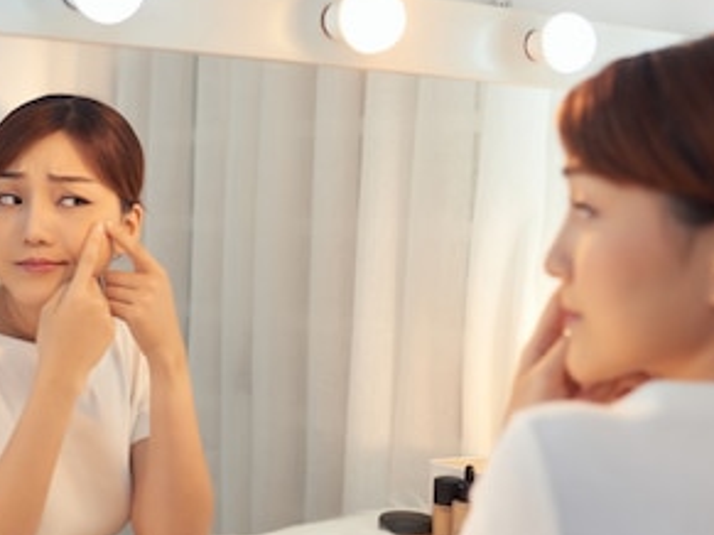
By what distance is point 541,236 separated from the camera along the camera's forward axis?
1770 millimetres

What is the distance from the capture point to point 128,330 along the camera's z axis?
1.40m

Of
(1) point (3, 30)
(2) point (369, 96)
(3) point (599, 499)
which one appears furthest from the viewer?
(2) point (369, 96)

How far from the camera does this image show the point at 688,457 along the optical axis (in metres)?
0.79

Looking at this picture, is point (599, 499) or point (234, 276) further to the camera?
point (234, 276)

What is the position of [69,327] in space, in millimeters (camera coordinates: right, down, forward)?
(-276, 58, 1354)

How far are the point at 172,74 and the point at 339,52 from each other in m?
0.21

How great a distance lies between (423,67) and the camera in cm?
162

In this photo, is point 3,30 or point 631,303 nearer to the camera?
point 631,303

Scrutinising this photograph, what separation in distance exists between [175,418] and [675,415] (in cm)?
75

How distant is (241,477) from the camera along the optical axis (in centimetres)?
150

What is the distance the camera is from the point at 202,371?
57.9 inches

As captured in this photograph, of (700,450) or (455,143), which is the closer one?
(700,450)

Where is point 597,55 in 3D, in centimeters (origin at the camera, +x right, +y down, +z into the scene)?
(31, -27, 178)

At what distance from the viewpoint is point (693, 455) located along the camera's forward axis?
2.59ft

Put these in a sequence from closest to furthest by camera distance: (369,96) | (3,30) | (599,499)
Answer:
(599,499), (3,30), (369,96)

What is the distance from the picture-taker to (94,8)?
1.36 meters

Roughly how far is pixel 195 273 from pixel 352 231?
22 cm

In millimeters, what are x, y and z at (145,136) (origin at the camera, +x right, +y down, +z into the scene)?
(-211, -131, 1411)

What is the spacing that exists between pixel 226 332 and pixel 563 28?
1.93 feet

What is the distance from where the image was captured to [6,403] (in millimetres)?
1331

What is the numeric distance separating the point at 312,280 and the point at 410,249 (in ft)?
0.49

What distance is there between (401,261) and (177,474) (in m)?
0.38
